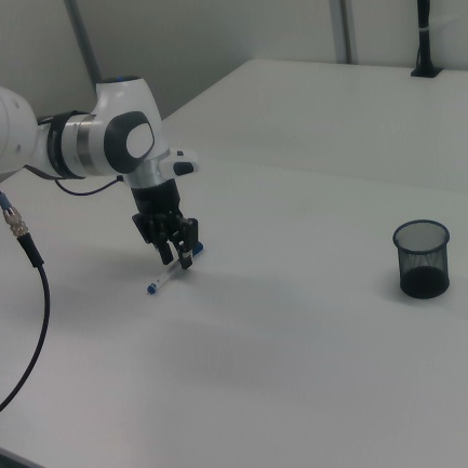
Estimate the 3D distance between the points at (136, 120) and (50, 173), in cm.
15.8
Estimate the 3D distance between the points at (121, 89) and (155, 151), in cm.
11.7
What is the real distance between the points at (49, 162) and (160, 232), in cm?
25.2
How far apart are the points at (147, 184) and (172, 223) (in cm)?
9.0
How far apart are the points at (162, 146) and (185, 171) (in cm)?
5.6
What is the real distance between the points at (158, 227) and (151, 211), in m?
0.06
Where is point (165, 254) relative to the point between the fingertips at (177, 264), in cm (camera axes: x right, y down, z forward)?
-2.2, -1.8, 0.1
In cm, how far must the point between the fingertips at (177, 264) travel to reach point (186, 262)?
3.7
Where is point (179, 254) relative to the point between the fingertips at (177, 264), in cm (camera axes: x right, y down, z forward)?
1.3, -2.1, -3.7
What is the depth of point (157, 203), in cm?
112.1
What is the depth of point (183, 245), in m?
1.16
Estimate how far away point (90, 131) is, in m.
0.97
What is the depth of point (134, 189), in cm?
112.8
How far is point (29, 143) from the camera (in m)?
0.79
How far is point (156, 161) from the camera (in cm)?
108.8
